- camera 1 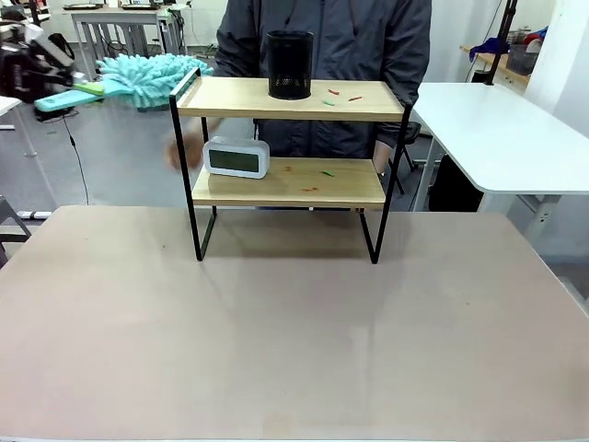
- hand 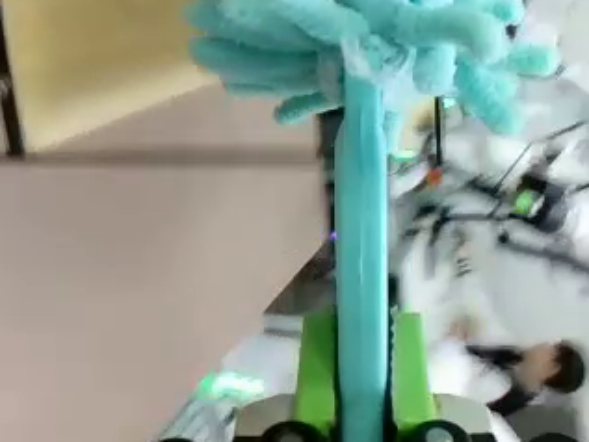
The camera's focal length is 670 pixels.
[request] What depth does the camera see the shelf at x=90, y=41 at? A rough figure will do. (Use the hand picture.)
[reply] 35 cm
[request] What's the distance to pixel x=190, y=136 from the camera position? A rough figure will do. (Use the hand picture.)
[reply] 75 cm
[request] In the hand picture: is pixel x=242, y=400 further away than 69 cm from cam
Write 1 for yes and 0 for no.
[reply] 1
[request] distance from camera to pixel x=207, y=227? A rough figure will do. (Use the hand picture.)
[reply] 79 cm
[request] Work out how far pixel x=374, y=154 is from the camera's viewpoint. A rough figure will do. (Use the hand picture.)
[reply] 12 cm
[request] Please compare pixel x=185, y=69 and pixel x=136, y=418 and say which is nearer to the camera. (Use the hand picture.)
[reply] Pixel x=185, y=69
